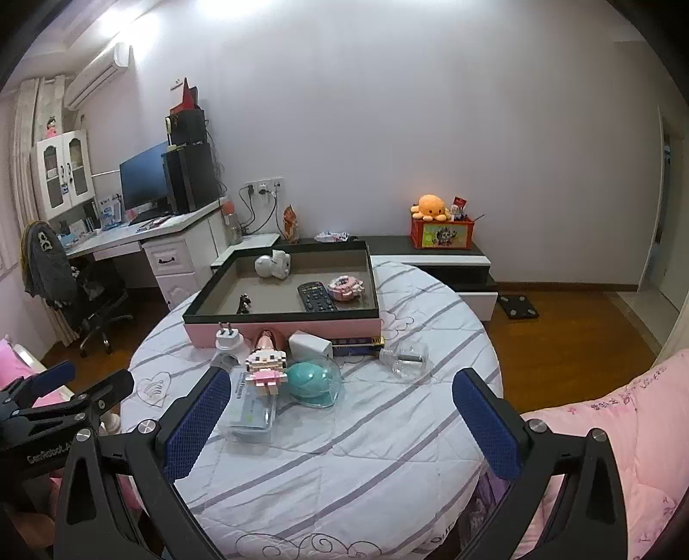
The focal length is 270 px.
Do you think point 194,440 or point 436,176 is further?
point 436,176

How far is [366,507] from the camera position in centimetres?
17.2

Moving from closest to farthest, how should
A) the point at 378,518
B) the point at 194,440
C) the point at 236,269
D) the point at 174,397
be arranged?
the point at 194,440, the point at 378,518, the point at 174,397, the point at 236,269

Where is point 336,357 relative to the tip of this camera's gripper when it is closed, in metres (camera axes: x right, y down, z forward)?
(-0.005, 0.044, 0.209)

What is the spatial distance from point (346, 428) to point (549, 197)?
189.9 centimetres

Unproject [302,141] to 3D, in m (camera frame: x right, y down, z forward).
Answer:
(-0.209, -0.855, 1.298)

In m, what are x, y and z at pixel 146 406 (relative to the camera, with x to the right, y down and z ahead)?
(-0.257, 0.147, 0.261)

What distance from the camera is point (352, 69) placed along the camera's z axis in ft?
3.44

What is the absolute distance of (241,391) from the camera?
0.26 meters

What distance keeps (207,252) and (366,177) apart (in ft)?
3.18

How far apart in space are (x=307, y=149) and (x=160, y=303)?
65.55 inches

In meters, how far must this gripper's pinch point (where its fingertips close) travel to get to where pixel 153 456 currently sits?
0.10

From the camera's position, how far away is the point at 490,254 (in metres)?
1.55

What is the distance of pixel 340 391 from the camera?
28.8 cm

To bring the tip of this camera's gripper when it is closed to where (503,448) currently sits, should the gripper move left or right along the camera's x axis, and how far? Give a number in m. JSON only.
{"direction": "right", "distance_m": 0.051}

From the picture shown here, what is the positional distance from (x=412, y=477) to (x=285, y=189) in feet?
5.04

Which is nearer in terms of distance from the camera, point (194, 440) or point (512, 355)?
point (194, 440)

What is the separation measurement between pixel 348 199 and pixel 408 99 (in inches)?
27.36

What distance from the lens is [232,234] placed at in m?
1.49

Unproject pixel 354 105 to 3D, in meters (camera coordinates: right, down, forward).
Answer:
(0.079, -1.021, 1.167)

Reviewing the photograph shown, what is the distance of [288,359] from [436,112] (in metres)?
1.48

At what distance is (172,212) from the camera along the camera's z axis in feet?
4.13

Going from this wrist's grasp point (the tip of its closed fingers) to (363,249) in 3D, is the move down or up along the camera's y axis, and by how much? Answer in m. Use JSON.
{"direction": "up", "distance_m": 0.127}

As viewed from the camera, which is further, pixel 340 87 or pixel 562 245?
pixel 562 245

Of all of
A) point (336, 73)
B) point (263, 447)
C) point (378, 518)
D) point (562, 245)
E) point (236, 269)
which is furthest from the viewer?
point (562, 245)

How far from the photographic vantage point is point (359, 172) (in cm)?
137.8

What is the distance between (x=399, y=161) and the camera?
1323mm
